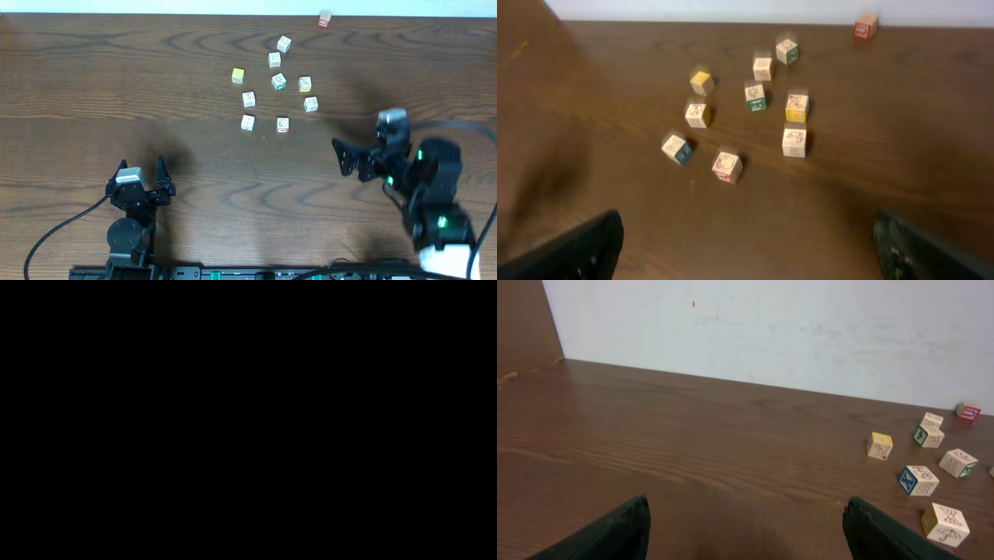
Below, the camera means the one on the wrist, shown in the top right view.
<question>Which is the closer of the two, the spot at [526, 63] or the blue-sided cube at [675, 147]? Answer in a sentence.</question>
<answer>In the comparison between the spot at [526, 63] and the blue-sided cube at [675, 147], the closer to the camera is the blue-sided cube at [675, 147].</answer>
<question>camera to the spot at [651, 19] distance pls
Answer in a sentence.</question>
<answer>The camera sees the spot at [651, 19] at a depth of 69.7 cm.</answer>
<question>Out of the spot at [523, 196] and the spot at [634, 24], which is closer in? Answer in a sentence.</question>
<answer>For the spot at [523, 196] versus the spot at [634, 24], closer to the camera is the spot at [523, 196].</answer>
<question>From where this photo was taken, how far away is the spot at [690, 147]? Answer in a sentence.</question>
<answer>Seen from the camera, the spot at [690, 147] lies at a depth of 39.6 cm.</answer>
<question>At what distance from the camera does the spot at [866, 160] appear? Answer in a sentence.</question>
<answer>Relative to the camera, the spot at [866, 160] sits at a depth of 33.2 cm.</answer>
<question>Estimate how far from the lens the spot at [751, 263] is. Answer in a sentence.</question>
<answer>The camera is separated from the spot at [751, 263] by 29.2 cm.</answer>
